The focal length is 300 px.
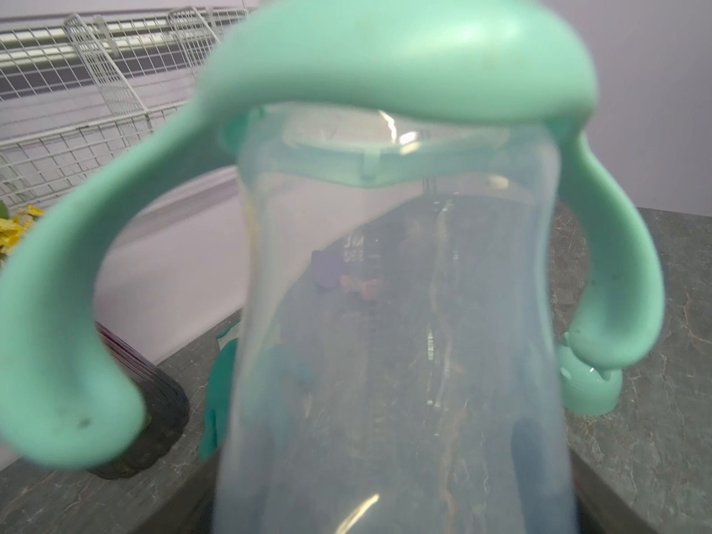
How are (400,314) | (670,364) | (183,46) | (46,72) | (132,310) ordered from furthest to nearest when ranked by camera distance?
(132,310) > (183,46) > (46,72) > (670,364) > (400,314)

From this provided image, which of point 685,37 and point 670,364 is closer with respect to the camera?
point 670,364

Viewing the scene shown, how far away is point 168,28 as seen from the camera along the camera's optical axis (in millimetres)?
418

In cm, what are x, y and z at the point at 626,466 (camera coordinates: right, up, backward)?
(23.3, -16.1, -23.7)

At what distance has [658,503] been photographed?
21.3cm

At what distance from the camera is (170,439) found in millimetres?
365

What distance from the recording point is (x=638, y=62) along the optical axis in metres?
0.449

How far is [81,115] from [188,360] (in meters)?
0.328

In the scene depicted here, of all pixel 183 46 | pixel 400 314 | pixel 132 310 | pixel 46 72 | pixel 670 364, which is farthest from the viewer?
pixel 132 310

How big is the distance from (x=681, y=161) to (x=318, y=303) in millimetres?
718

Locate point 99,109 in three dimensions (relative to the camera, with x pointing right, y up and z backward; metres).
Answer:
(-0.322, 0.187, -0.412)

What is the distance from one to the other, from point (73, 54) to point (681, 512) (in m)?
0.717

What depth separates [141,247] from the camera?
0.482m

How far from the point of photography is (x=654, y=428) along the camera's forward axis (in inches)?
9.87

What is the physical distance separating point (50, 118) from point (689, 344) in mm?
775

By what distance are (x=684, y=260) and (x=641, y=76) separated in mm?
298

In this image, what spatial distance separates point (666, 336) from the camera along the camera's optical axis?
1.028ft

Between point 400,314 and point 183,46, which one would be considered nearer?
point 400,314

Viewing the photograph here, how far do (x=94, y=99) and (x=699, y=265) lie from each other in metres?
0.837

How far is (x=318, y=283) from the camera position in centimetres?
6.8

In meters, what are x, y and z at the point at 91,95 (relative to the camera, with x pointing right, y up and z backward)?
(-0.325, 0.200, -0.406)

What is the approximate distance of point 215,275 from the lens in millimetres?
554

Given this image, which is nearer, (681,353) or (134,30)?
(681,353)
